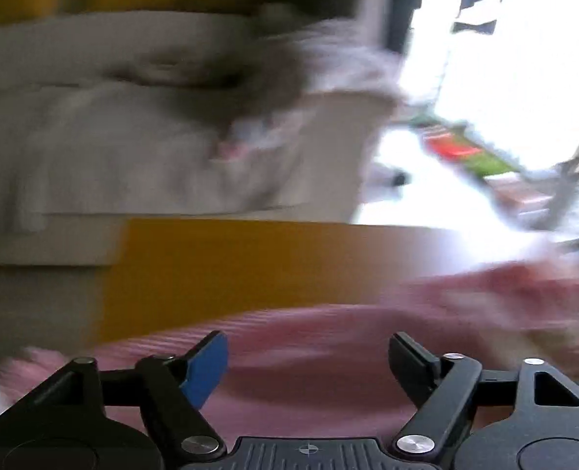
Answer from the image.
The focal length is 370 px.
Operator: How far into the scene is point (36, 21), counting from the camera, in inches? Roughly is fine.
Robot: 40in
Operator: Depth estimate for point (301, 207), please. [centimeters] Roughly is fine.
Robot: 96cm
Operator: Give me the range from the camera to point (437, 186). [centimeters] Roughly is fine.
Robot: 207cm
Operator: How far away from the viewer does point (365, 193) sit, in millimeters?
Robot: 1024mm
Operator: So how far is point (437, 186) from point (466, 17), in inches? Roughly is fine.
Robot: 75in
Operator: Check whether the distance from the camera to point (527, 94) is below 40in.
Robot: no
